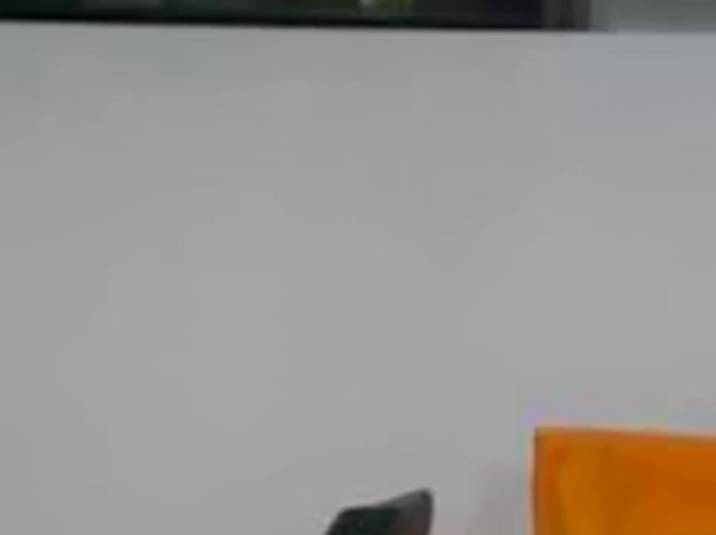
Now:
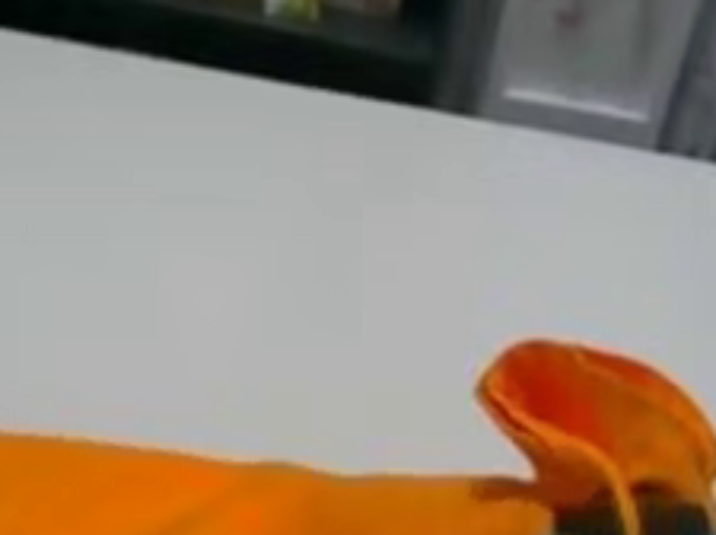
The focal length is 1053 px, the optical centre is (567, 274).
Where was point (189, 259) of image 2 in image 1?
[477, 194]
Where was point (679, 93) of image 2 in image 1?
out of view
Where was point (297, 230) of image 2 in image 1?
[560, 155]
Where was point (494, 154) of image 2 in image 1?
[703, 62]
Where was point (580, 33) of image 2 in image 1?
out of view
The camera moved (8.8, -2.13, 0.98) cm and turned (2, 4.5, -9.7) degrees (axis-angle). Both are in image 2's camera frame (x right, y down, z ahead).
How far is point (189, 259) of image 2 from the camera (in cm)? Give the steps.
In image 1: (477, 194)
Lens distortion: small
Without the rotation = (477, 194) rotated by (-2, -4.5, 9.7) degrees = (405, 209)
Parallax in x = 405 - 189 = 216 px
Pixels from centre = 405 - 567 = -162 px
Depth = (focal length × move right - pixels from centre × move ahead) / parallax = (1053 × 8.8 - (-162) × 0.98) / 216 = (9266.4 - (-158.76)) / 216 = 9425.16 / 216 = 43.6 cm
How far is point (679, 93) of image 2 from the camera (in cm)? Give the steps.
In image 1: out of view, so can't triangulate
Depth by eye ≈ 192.3 cm
